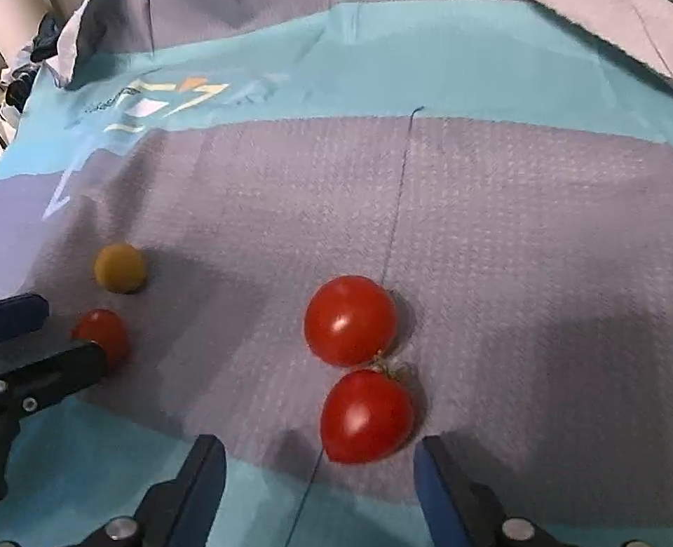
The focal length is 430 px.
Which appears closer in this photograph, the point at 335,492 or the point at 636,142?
the point at 335,492

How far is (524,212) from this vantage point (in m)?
0.160

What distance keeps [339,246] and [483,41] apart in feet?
0.803

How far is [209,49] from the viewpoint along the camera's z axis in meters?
0.417

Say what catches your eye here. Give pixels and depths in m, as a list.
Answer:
- rounder red tomato [352,320]: 0.137 m
- pointed red tomato [367,416]: 0.118 m

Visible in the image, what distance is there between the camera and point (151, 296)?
194mm

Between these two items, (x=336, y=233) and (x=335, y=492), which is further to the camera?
(x=336, y=233)

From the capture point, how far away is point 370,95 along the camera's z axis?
26.8 centimetres

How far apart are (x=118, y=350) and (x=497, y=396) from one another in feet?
0.498

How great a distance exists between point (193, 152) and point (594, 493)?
0.798 feet

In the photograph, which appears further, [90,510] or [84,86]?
[84,86]

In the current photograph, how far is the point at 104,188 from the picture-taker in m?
0.217

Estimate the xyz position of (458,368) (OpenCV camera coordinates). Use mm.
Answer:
(41, 31, 136)

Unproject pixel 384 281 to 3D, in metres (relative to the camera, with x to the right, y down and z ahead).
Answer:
(0.019, 0.003, 0.167)

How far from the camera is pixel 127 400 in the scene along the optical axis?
16.1 cm

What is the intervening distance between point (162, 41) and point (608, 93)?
479mm

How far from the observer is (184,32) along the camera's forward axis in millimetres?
435

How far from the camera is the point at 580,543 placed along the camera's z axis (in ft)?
0.267
